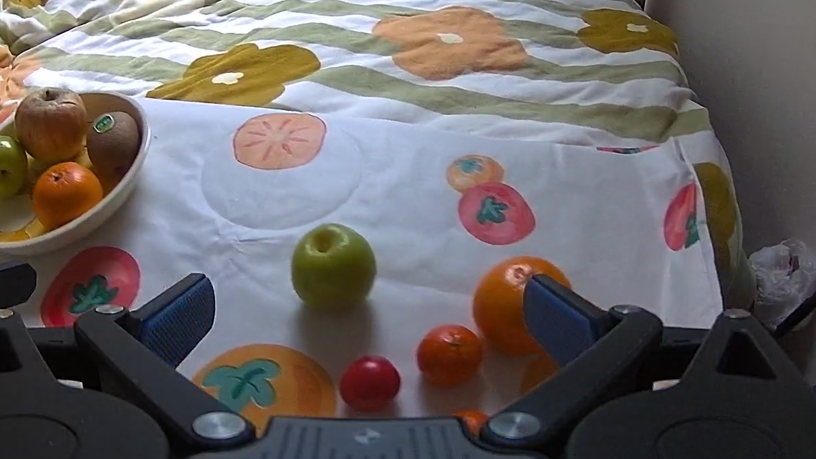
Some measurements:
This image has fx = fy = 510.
Question: If you measured from the camera, would the kiwi or the green apple at (333, 268) be closer?
a) the green apple
b) the kiwi
Answer: a

Question: For my lab report, what is the width of the green apple at (333, 268)?
a) 120 mm
b) 32 mm
c) 78 mm
d) 50 mm
Answer: d

Question: How far does the orange at (499, 295) lie from the point of view of this shot?
a) 509 mm
b) 144 mm
c) 271 mm
d) 77 mm
Answer: c

